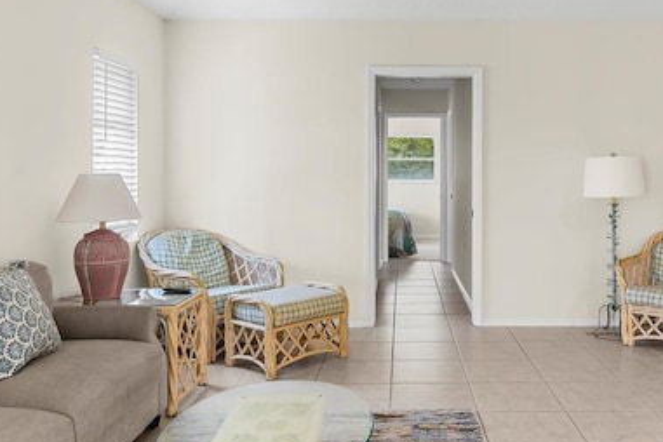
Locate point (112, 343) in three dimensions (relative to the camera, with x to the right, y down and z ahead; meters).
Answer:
(-1.01, 0.57, 3.03)

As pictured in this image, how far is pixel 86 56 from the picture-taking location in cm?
400

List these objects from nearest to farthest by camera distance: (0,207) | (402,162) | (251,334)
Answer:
1. (0,207)
2. (251,334)
3. (402,162)

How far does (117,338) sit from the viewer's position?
314 centimetres

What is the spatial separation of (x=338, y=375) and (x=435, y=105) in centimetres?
549

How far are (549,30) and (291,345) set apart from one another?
3.26 m

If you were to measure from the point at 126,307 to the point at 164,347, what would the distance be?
1.10ft

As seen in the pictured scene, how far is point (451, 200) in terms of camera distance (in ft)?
26.1

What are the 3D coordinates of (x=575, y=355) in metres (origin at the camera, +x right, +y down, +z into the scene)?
(1.74, 0.96, 4.19)

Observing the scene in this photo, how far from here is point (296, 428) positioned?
2.14 meters

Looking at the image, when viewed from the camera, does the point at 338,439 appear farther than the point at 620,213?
No

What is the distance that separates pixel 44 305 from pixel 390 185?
8.49 metres

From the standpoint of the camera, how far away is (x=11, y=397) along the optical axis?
2440 millimetres

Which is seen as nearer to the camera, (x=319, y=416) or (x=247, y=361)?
(x=319, y=416)

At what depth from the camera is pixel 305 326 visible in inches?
166

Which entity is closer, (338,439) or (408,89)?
(338,439)

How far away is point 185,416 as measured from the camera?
240cm

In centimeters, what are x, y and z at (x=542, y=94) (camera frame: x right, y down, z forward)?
(177, -106, 487)

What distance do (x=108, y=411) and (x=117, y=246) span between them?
1.20 metres

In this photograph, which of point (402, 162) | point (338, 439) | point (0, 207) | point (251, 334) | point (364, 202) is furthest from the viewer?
point (402, 162)

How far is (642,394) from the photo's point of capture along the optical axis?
343cm

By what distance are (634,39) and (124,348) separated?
4.44 meters

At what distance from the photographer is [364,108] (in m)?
5.01
